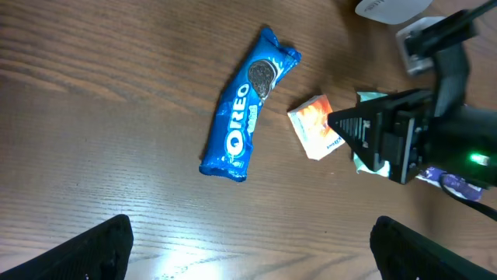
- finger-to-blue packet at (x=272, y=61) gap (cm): 24.5
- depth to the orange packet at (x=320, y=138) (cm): 33.5
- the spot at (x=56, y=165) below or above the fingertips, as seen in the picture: above
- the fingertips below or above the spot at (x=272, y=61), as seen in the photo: below
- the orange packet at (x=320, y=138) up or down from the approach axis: down
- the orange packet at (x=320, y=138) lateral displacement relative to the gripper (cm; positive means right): 9.3
